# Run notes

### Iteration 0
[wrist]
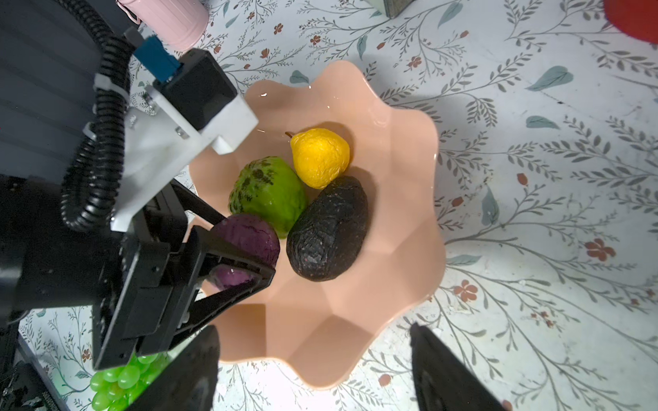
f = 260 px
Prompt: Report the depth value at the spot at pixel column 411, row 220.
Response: Roughly 20.4 cm.

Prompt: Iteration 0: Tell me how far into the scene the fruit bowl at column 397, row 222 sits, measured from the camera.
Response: Roughly 21.9 cm.


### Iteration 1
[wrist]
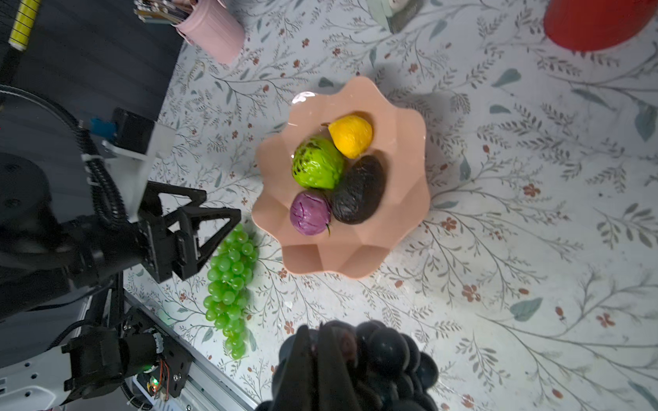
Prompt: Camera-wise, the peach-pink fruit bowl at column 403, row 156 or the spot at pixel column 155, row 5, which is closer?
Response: The peach-pink fruit bowl at column 403, row 156.

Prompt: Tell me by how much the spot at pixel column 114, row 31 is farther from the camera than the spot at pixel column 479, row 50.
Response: Roughly 21.3 cm.

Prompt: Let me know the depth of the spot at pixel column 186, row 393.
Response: Roughly 46.2 cm.

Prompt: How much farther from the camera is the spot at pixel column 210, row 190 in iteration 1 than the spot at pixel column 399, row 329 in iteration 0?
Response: 29.0 cm.

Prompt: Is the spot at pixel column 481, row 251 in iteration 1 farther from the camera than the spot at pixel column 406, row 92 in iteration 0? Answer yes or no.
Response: Yes.


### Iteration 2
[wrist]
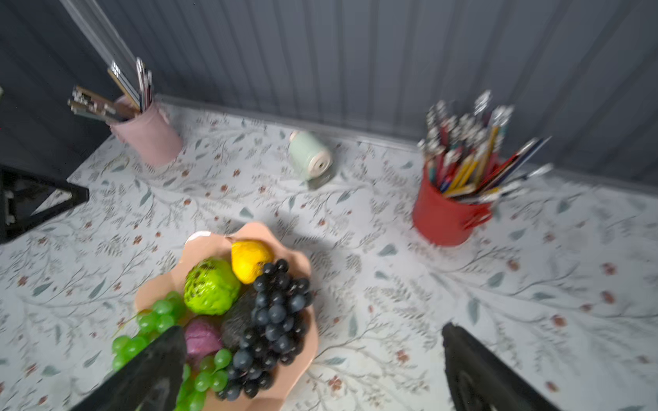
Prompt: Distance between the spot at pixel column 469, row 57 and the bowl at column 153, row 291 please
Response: Roughly 55.1 cm.

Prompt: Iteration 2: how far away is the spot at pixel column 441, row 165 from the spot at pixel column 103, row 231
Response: Roughly 60.2 cm.

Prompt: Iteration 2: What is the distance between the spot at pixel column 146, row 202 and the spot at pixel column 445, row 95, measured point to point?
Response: Roughly 59.4 cm.

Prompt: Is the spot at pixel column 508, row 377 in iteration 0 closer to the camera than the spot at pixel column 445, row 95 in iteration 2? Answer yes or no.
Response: Yes.

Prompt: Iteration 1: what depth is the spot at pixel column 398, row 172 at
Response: Roughly 34.3 cm.

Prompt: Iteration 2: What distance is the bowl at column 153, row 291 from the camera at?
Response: Roughly 35.9 cm.

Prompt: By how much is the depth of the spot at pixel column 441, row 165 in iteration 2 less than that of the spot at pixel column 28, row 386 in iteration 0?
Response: 7.5 cm.

